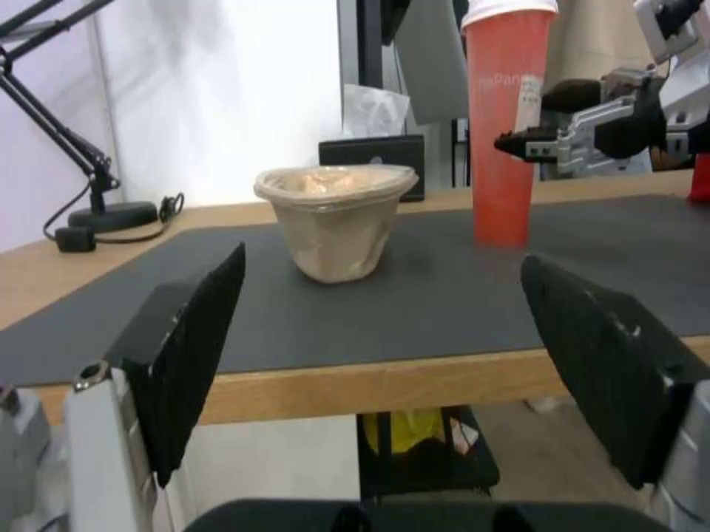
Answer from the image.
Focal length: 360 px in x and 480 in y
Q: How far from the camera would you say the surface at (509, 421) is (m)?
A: It's about 1.445 metres away.
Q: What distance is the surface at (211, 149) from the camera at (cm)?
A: It's 83.9 centimetres away.
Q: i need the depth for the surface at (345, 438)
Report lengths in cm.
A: Somewhere near 103.7 centimetres.
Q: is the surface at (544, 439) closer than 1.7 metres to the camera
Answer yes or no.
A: yes
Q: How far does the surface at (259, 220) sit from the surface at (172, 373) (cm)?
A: About 57.6 centimetres.
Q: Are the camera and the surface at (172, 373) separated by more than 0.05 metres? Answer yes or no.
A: yes
